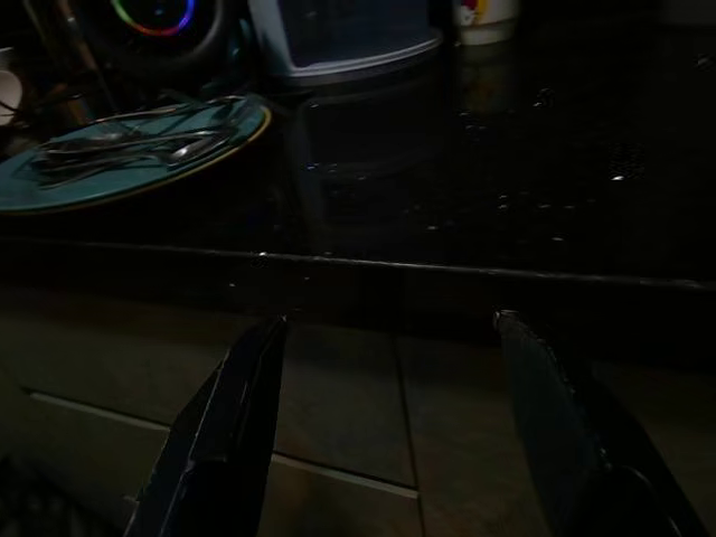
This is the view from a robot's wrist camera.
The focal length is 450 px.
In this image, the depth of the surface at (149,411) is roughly 44.9 centimetres.
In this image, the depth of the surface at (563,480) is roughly 7.5 centimetres.
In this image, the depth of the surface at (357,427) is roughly 33.3 centimetres.
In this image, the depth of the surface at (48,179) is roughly 34.9 centimetres.
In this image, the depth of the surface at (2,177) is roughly 34.7 centimetres.
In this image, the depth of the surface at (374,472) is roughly 36.8 centimetres.
